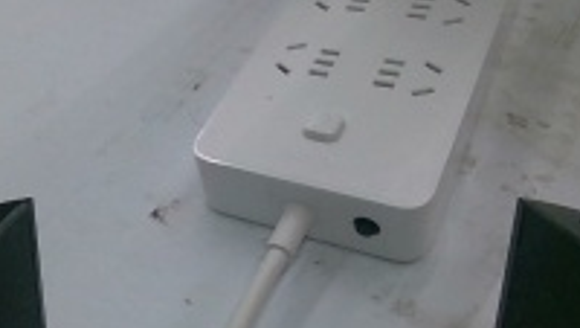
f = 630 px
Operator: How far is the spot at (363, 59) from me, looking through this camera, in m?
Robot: 0.251
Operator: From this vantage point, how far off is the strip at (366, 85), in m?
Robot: 0.240
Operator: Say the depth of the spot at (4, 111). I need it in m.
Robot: 0.304
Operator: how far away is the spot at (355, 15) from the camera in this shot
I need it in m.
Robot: 0.270
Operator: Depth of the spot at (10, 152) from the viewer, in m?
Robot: 0.284
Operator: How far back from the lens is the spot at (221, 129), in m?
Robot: 0.232
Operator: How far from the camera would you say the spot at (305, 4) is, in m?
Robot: 0.281
